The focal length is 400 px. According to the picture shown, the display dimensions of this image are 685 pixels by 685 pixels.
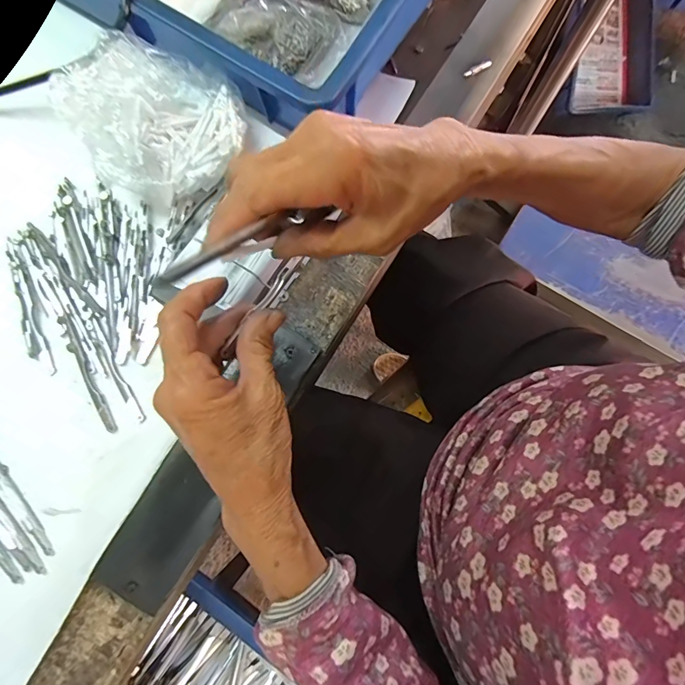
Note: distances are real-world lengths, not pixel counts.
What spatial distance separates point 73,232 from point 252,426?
27.4cm

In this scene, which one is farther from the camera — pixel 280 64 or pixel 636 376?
pixel 280 64

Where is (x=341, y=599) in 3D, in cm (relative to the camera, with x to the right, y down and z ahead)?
(-0.1, 13.7, 21.3)

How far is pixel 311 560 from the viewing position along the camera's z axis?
212 mm

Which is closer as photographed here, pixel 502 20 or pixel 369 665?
pixel 369 665

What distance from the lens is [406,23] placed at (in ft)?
1.371

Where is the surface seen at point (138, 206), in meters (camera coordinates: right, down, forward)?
(-0.179, -0.119, 0.352)

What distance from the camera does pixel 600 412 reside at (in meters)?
0.258

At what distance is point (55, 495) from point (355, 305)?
267mm

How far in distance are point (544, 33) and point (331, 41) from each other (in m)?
0.824

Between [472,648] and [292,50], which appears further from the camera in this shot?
[292,50]

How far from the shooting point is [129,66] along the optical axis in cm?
32.3

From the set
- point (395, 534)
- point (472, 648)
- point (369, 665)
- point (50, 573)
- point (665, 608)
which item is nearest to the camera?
point (665, 608)

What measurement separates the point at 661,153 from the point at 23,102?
0.538m

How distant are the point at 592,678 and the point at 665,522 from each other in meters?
0.082

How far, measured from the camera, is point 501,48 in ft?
1.318

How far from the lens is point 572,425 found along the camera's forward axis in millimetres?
266

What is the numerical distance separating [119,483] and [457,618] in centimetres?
25.1

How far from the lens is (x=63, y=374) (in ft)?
1.044

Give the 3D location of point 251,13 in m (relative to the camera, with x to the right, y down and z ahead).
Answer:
(-0.080, -0.289, 0.352)

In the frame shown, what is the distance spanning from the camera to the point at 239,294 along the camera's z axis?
28.5cm

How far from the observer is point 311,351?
312 millimetres

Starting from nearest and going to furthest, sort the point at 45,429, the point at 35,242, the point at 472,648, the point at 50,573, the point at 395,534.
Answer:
the point at 472,648, the point at 50,573, the point at 45,429, the point at 35,242, the point at 395,534
